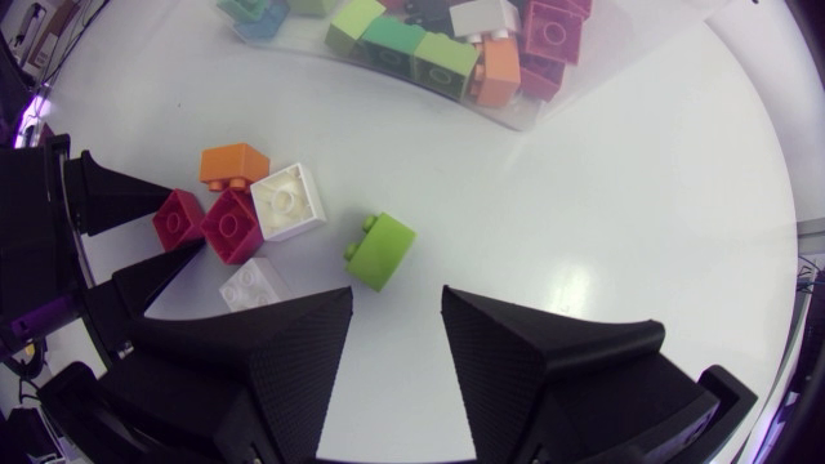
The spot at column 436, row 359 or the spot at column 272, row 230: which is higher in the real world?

spot at column 272, row 230

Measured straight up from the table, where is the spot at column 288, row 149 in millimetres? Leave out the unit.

0

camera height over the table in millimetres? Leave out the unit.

160

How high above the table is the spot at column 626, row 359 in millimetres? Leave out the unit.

109

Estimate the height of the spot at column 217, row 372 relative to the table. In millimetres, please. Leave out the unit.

112

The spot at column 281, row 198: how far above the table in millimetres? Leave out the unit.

21

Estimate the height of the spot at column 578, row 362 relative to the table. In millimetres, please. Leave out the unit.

109

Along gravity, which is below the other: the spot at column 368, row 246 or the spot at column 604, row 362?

spot at column 368, row 246

